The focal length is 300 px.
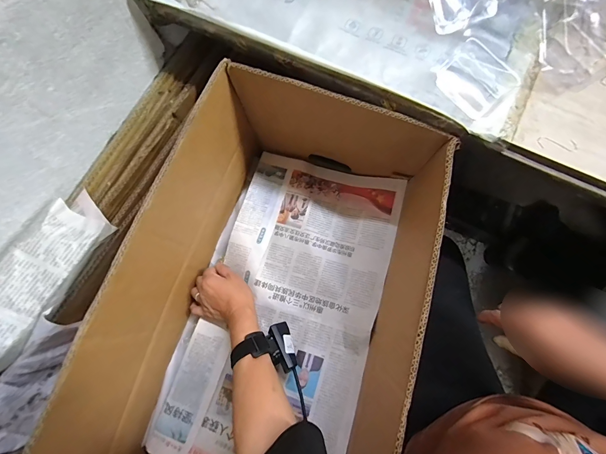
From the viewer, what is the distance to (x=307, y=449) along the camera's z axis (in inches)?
11.58

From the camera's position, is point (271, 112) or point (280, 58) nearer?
point (280, 58)

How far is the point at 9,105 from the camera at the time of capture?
32.8cm

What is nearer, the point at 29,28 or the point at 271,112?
the point at 29,28

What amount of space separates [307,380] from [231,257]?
243mm

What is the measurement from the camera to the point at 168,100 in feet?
1.543

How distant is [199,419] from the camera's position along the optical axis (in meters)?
0.494

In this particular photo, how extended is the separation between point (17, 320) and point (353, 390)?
1.484ft

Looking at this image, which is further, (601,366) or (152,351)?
(152,351)

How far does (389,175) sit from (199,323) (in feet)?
1.391

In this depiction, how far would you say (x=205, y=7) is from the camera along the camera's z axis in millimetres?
385

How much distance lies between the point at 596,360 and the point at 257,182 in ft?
1.739

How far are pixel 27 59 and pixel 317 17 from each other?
12.73 inches

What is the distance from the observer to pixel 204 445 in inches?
18.91

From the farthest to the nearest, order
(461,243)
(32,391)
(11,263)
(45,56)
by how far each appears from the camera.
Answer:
(461,243) → (32,391) → (11,263) → (45,56)

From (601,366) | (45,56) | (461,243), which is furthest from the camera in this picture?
(461,243)

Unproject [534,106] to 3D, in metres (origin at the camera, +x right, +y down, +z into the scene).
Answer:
(0.276, -0.144, 0.336)

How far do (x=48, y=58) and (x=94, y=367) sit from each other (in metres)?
0.349

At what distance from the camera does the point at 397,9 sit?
1.205 feet

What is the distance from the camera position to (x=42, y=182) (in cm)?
40.2

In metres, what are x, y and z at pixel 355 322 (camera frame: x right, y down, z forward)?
(0.091, 0.164, 0.518)

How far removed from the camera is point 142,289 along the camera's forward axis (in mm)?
392

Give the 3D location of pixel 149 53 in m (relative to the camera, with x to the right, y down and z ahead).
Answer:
(-0.229, -0.260, 0.449)
